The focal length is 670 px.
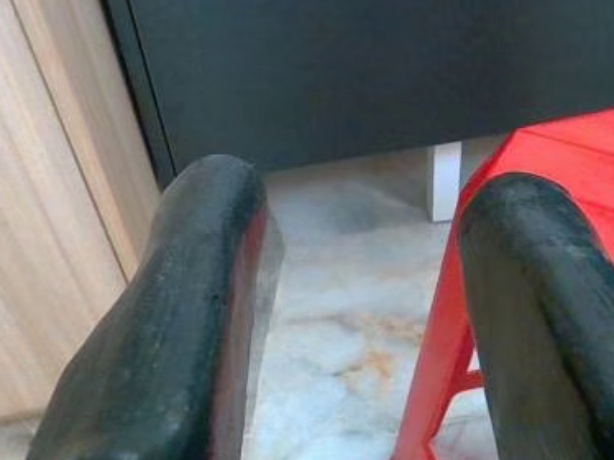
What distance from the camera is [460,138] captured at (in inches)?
29.88

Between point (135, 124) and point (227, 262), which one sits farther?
point (135, 124)

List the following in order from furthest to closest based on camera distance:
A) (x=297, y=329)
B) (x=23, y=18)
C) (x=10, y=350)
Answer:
1. (x=297, y=329)
2. (x=10, y=350)
3. (x=23, y=18)

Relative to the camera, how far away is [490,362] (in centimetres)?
9.6

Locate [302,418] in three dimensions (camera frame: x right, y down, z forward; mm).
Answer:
(-5, 212, 778)

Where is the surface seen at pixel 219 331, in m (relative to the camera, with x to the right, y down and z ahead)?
(-0.009, 0.010, 0.067)

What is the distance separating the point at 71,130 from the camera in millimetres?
483

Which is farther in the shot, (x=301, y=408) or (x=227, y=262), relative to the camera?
(x=301, y=408)

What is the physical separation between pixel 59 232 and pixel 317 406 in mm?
378

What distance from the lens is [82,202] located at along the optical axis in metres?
0.529

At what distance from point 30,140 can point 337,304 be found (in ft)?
1.625

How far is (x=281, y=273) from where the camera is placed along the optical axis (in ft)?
3.063

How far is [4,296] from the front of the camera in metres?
0.588

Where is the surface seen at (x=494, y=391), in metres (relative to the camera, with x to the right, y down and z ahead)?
(0.026, 0.022, 0.095)

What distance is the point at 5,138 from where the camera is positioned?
480 millimetres

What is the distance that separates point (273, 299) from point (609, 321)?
845 millimetres

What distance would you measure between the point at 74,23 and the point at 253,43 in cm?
18.8

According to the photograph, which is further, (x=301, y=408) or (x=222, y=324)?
(x=301, y=408)

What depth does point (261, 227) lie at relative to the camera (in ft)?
0.339

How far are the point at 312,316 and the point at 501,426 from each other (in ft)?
2.587

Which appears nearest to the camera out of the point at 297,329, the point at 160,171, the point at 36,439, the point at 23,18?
the point at 36,439

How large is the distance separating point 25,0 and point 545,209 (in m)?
0.413

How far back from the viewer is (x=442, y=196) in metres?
0.931
